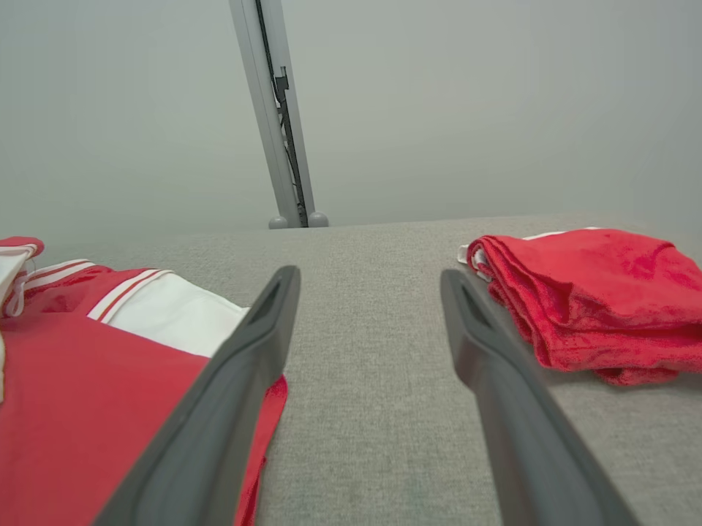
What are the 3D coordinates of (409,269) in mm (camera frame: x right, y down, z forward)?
(50, 5, 299)

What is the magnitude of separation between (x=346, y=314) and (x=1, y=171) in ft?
2.669

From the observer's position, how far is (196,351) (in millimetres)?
234

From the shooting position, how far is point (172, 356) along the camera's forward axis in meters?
0.227

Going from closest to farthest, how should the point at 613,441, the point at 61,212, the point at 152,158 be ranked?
the point at 613,441 < the point at 152,158 < the point at 61,212

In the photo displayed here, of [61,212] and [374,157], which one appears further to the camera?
[61,212]

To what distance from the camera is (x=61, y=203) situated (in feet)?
2.349

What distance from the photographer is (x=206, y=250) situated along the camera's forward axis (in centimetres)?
37.4

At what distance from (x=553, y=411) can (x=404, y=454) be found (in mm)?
126

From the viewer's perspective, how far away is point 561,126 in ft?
1.904

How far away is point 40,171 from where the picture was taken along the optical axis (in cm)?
68.3

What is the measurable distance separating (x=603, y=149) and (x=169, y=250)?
0.694m

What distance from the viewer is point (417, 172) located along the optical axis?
64.4cm

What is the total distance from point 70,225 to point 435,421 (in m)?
0.842

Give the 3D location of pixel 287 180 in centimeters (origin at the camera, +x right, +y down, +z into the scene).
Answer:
(-11.8, -15.3, 67.1)

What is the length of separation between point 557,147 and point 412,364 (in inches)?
22.46

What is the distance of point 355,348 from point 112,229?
71.3 centimetres

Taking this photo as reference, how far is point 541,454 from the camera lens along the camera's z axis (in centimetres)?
5.8

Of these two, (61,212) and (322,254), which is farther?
(61,212)

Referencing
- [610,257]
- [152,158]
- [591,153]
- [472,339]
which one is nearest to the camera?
[472,339]

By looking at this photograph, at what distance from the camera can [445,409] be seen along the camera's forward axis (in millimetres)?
187

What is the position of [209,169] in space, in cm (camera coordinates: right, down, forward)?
(-25.6, -17.1, 66.2)

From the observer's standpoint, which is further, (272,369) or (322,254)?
(322,254)
